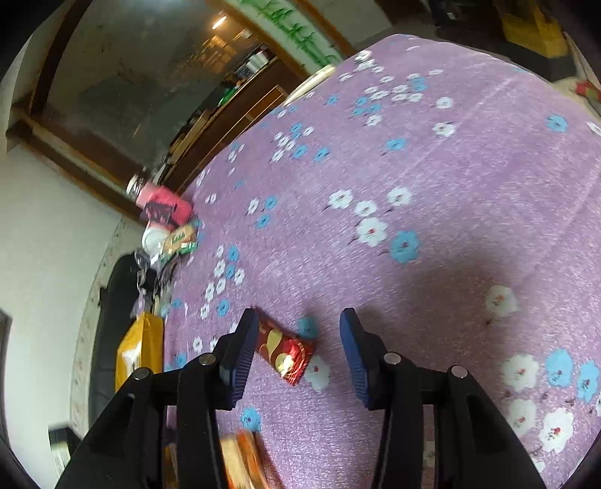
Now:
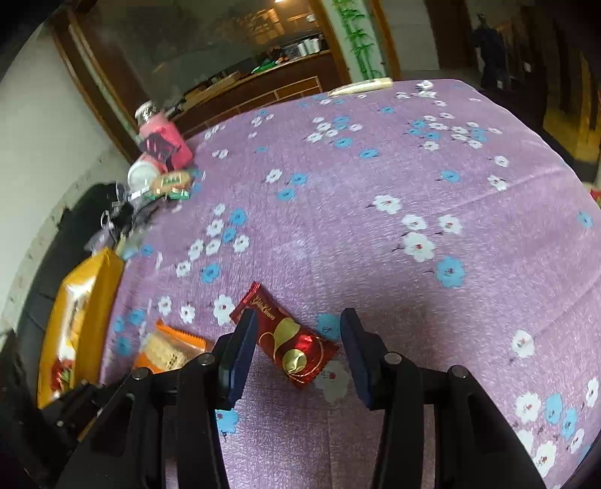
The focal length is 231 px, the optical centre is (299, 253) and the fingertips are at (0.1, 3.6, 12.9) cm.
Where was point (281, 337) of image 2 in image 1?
[272, 345]
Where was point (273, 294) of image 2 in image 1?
[266, 312]
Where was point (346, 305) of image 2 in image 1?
[317, 306]
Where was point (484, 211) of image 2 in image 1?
[434, 167]
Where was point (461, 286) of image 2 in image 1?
[417, 257]
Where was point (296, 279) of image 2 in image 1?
[280, 294]
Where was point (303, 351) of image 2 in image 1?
[289, 354]
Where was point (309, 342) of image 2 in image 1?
[291, 345]
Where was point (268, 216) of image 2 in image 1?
[253, 245]
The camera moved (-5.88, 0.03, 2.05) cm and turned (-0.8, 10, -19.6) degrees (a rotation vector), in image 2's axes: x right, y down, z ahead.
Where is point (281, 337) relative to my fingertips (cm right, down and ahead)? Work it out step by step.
In image 1: (272, 345)
Lens distortion: small
Without the rotation = (272, 345) rotated by (0.8, -10, 19.6) degrees = (200, 324)
Shift in x = 200 - 281 = -81 px
Pixels from centre = 200 - 299 = -99 px
Depth = (focal length * move right - pixels from centre * move ahead) / shift = (231 * (-5.88) - (-99) * 2.05) / (-81) = (-1358.28 - (-202.95)) / (-81) = -1155.33 / (-81) = 14.3 cm
Right of the camera: about -1.2 cm
Down from the camera: about 5.4 cm
Offset = (right, down, depth) - fingertips = (-1.2, 5.4, 14.3) - (0.1, 3.6, 12.9) = (-1.3, 1.8, 1.4) cm
Between the fingers? no
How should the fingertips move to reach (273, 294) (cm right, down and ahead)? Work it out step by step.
In image 1: (266, 312)
Lens distortion: small
Without the rotation = (266, 312) rotated by (0.8, -10, 19.6) degrees = (206, 289)
Shift in x = 206 - 273 = -67 px
Pixels from centre = 206 - 299 = -93 px
Depth = (focal length * move right - pixels from centre * move ahead) / shift = (231 * (-5.88) - (-93) * 2.05) / (-67) = (-1358.28 - (-190.65)) / (-67) = -1167.63 / (-67) = 17.4 cm
Right of the camera = (x - centre x) * depth / focal length = (273 - 299) * 17.4 / 231 = -2.0 cm
Down from the camera = (y - centre y) * depth / focal length = (294 - 253) * 17.4 / 231 = 3.1 cm
Offset = (right, down, depth) - fingertips = (-2.0, 3.1, 17.4) - (0.1, 3.6, 12.9) = (-2.1, -0.5, 4.5) cm
Between the fingers? no
